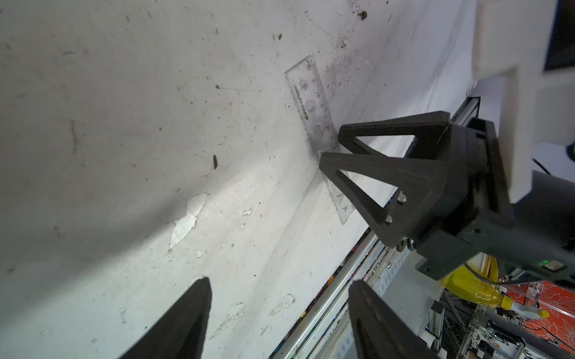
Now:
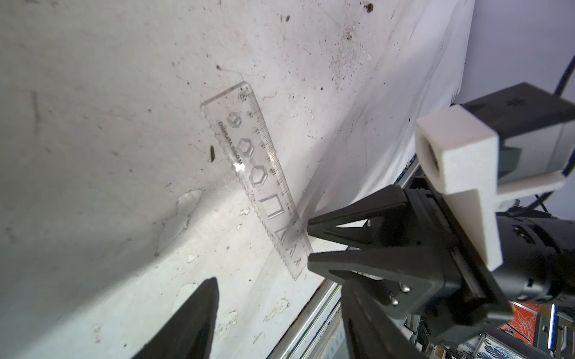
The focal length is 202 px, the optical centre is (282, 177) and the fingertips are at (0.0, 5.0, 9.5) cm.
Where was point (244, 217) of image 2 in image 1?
[246, 217]
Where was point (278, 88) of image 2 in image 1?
[274, 100]
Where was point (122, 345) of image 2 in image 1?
[143, 327]
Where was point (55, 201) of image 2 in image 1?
[88, 205]
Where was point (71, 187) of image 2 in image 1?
[100, 193]
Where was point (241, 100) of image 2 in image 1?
[239, 113]
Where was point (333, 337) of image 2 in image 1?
[343, 335]
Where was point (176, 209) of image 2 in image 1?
[185, 210]
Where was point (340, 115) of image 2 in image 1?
[338, 119]
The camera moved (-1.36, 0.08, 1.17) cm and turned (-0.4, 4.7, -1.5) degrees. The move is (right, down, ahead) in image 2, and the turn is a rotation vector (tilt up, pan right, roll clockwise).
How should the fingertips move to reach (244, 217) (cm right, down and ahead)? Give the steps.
In image 1: (246, 217)
Lens distortion: small
Without the rotation = (246, 217) rotated by (0.4, -4.7, 1.5) degrees = (228, 215)
Parallax in x = 228 - 244 = -16 px
Pixels from centre = 228 - 282 = -54 px
Depth = (focal length * move right - pixels from centre * move ahead) / parallax = (202 * (-1.36) - (-54) * 1.17) / (-16) = (-274.72 - (-63.18)) / (-16) = -211.54 / (-16) = 13.2 cm
Right of the camera = (x - centre x) * depth / focal length = (244 - 282) * 13.2 / 202 = -2.5 cm
Down from the camera = (y - centre y) * depth / focal length = (217 - 177) * 13.2 / 202 = 2.6 cm
Offset = (right, down, depth) - fingertips = (-2.5, 2.6, 13.2) - (0.0, 5.0, 9.5) = (-2.5, -2.4, 3.7) cm
Would the fingertips close on that exact spot? no
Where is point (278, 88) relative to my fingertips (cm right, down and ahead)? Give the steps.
In image 1: (274, 100)
Lens distortion: small
Without the rotation = (274, 100) rotated by (0.4, -4.7, 1.5) degrees = (259, 97)
Parallax in x = 259 - 278 = -19 px
Pixels from centre = 259 - 282 = -23 px
Depth = (focal length * move right - pixels from centre * move ahead) / parallax = (202 * (-1.36) - (-23) * 1.17) / (-19) = (-274.72 - (-26.91)) / (-19) = -247.81 / (-19) = 13.0 cm
Right of the camera ~ -0.3 cm
Down from the camera ~ -5.4 cm
Offset = (right, down, depth) - fingertips = (-0.3, -5.4, 13.0) - (0.0, 5.0, 9.5) = (-0.3, -10.4, 3.5) cm
Would the fingertips close on that exact spot? no
